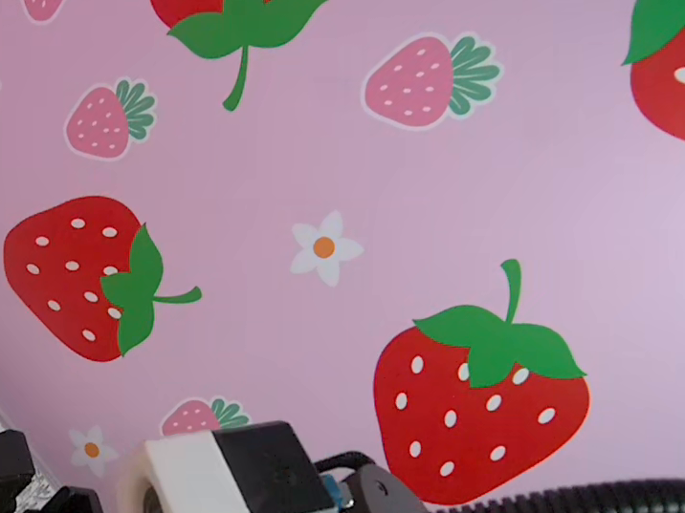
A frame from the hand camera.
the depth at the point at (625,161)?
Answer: ~24.5 in.
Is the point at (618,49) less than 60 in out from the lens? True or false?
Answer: True.
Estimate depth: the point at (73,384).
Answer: ~26.3 in.
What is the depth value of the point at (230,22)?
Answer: ~23.9 in.
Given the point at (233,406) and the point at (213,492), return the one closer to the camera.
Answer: The point at (213,492).
